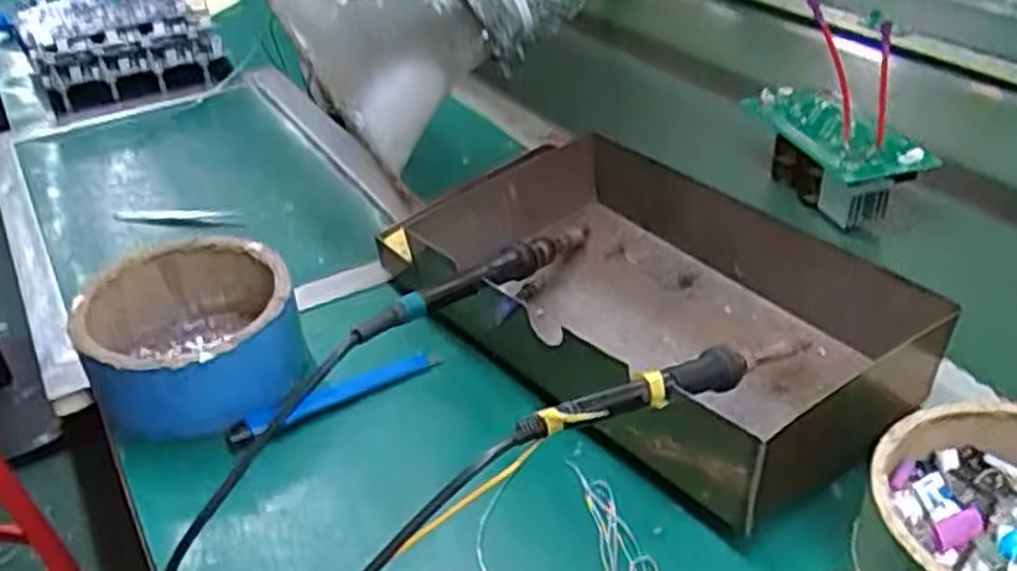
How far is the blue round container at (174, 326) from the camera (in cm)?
53.7
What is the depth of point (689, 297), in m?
0.493
